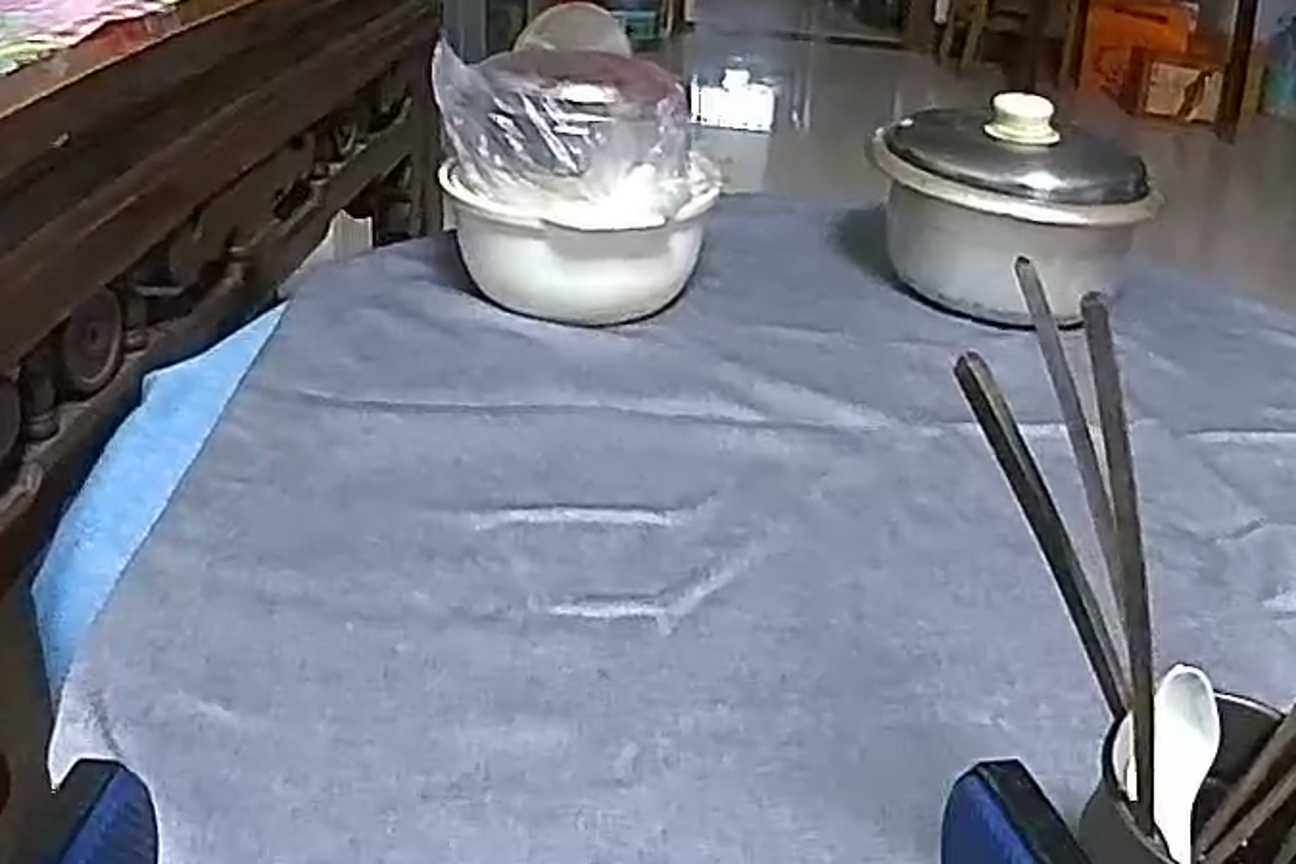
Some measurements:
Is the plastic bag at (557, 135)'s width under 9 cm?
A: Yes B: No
B
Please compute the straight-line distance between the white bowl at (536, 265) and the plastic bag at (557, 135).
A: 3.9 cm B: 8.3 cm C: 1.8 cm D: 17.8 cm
B
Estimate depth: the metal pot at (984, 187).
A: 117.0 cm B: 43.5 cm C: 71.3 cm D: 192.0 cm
C
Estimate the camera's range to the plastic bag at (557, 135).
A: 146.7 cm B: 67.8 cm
B
